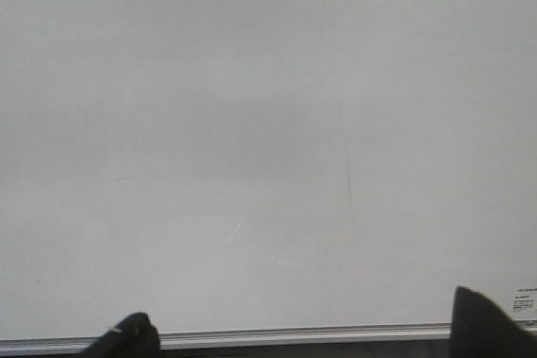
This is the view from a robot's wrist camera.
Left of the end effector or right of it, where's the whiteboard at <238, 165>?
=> left
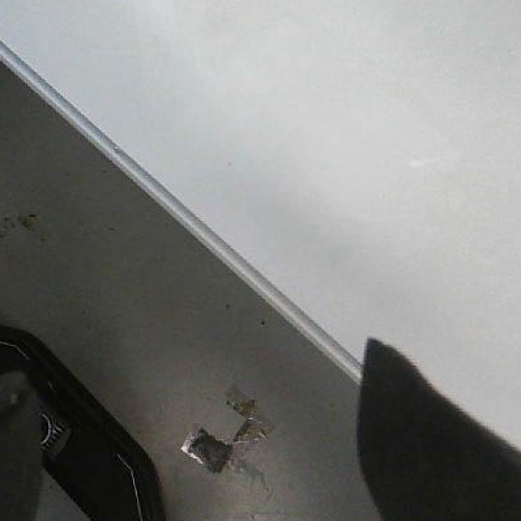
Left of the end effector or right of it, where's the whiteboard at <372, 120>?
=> right
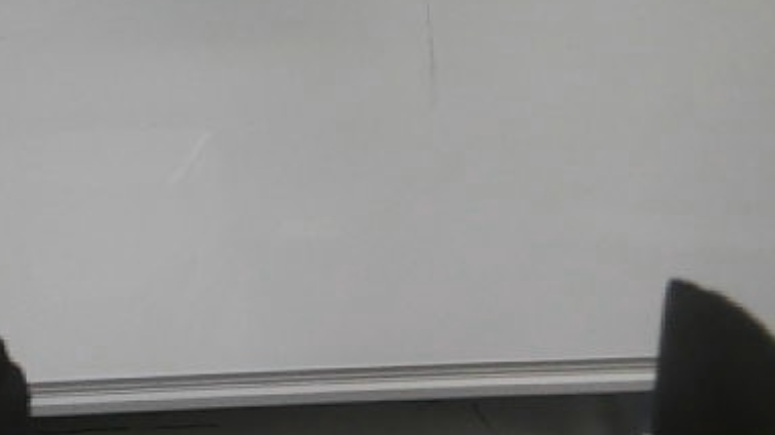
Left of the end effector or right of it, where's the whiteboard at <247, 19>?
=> left
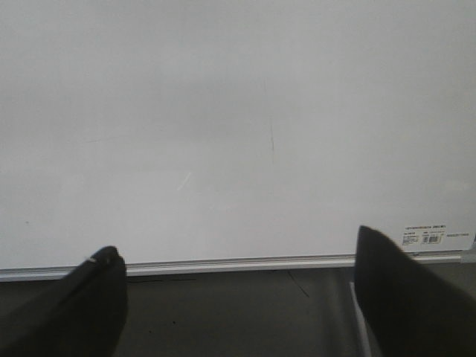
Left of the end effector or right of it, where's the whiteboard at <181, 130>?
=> left
